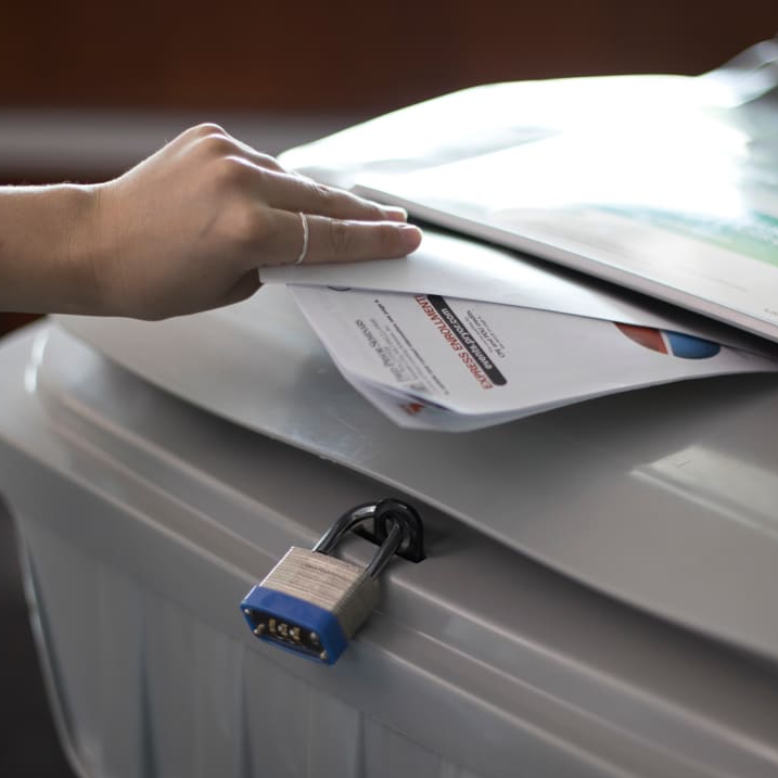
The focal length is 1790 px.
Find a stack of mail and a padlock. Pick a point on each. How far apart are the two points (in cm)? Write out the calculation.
Stack of mail: pixel (494, 338), depth ≈ 73.5 cm
Padlock: pixel (329, 585), depth ≈ 69.8 cm
Gap across the image ≈ 11.8 cm
Depth gap = 73.5 - 69.8 = 3.7 cm
Straight-line distance = sqrt(gap across the image^2 + depth gap^2) = sqrt(11.8^2 + 3.7^2) = 12.4 cm
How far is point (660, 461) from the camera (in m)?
0.71
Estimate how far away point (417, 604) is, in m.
0.71
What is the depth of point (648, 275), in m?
0.76
